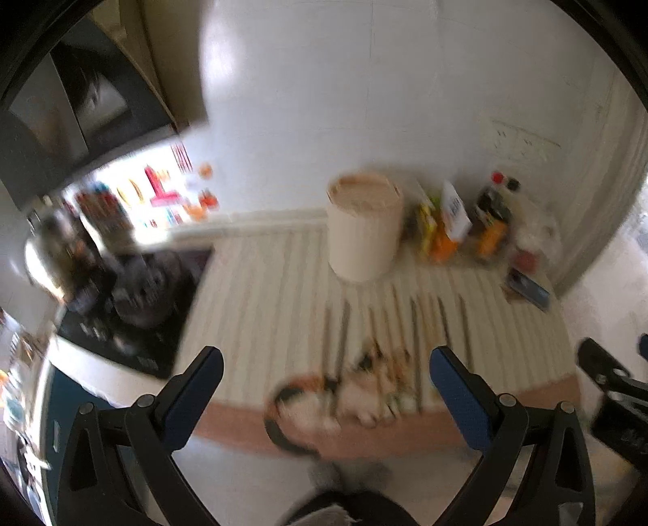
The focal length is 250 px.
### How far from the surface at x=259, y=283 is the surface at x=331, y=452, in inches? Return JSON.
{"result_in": 13.3}

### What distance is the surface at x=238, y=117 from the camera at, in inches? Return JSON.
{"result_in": 15.2}

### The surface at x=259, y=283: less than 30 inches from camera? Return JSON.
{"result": true}

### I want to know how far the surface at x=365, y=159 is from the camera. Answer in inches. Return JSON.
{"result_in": 18.5}

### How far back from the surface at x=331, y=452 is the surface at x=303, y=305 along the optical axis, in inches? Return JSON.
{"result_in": 6.0}

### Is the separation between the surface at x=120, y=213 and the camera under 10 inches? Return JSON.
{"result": false}

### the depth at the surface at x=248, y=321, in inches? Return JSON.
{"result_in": 17.3}

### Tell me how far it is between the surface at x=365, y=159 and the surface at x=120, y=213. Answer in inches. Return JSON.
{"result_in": 27.2}

